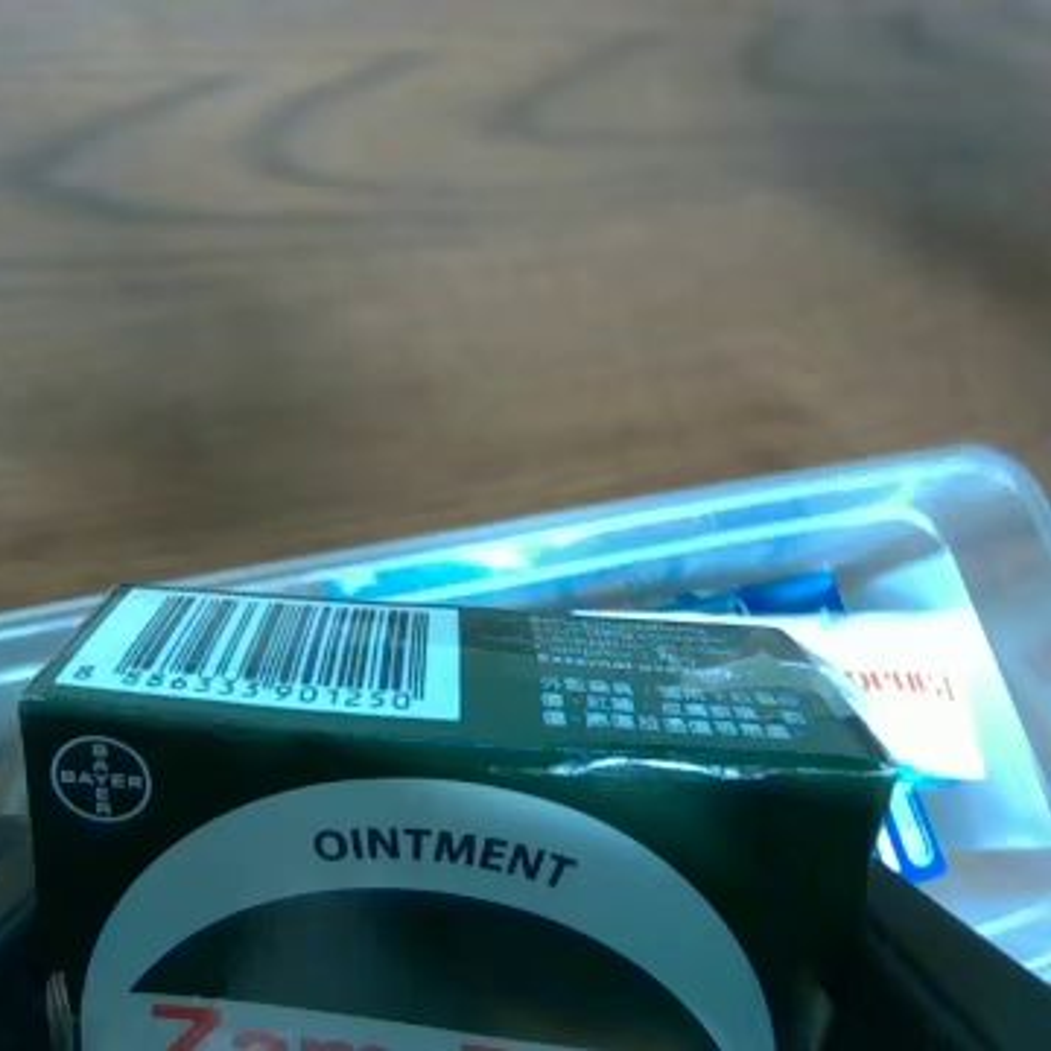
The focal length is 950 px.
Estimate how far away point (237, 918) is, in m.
0.07
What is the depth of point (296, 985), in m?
0.07
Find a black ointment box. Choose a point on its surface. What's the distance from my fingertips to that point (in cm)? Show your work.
Where the fingertips would meet: pixel (398, 863), depth ≈ 9.5 cm
Black ointment box: pixel (430, 827), depth ≈ 6.8 cm
Forward = object depth - fingertip depth = 6.8 - 9.5 = -2.7 cm
Right of the fingertips ≈ 0.3 cm
Down from the fingertips ≈ -1.2 cm
Distance = sqrt(forward^2 + right^2 + down^2) = sqrt((-2.7)^2 + 0.3^2 + (-1.2)^2) = 3.0 cm
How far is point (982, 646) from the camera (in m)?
0.28
